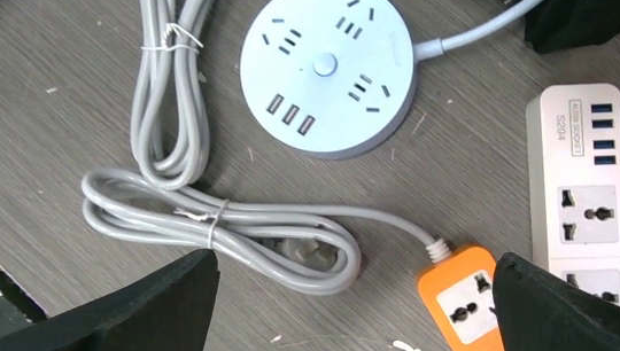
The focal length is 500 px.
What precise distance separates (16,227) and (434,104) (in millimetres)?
299

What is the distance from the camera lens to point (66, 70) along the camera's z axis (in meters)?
0.369

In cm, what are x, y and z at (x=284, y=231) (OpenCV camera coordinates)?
(-1.5, 3.4, 30.2)

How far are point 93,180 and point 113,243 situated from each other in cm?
6.4

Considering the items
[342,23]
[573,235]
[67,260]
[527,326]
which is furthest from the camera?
[67,260]

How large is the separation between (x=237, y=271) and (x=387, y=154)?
0.415 feet

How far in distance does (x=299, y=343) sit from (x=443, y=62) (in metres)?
0.208

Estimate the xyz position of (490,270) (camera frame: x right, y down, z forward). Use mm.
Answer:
(105, 55, 278)

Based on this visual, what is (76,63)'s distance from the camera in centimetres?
36.8

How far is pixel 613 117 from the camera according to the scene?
275 millimetres

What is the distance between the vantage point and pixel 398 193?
0.322 meters

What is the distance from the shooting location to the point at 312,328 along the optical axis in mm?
322

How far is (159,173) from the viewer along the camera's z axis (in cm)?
31.9

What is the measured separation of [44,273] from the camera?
35.7cm

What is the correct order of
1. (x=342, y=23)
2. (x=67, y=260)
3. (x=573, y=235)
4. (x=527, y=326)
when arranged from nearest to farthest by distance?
(x=527, y=326) → (x=573, y=235) → (x=342, y=23) → (x=67, y=260)

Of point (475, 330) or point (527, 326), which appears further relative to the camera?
point (475, 330)

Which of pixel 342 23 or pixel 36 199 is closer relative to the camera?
pixel 342 23

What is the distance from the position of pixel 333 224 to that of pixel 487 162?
108 millimetres

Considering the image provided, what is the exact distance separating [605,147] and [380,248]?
5.85 inches

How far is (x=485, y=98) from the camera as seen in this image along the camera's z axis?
1.044 ft

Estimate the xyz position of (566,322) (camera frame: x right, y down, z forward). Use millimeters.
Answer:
(50, 28, 90)

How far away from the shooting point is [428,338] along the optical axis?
1.013ft

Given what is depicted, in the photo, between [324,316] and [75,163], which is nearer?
[324,316]
